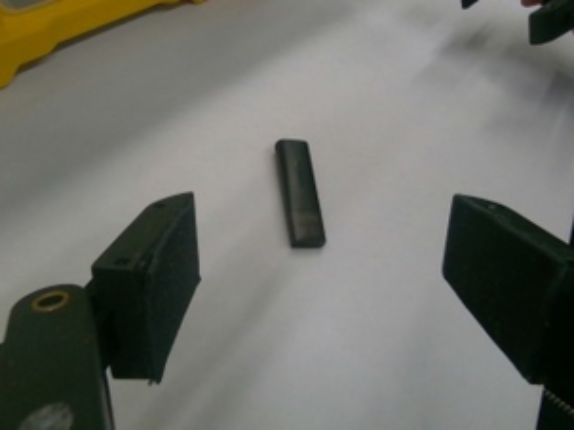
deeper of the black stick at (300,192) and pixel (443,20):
pixel (443,20)
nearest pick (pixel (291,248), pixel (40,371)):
pixel (40,371)
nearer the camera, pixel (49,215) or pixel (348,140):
pixel (49,215)
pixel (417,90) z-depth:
28 cm
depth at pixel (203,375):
14 cm
